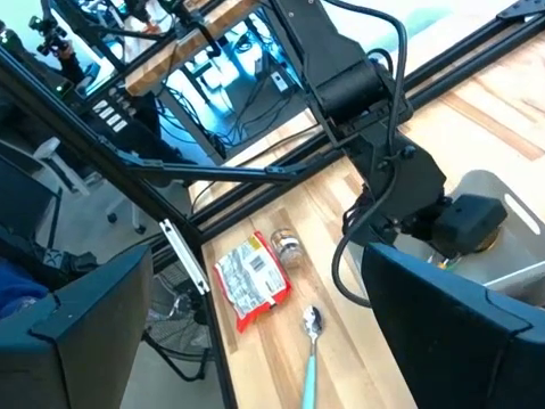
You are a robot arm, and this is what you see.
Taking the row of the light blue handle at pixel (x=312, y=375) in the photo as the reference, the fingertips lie above it.
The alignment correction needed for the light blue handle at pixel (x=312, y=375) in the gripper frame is 4 inches right and 13 inches down.
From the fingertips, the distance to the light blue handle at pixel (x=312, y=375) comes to 18 inches.
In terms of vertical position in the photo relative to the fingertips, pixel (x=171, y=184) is further up.
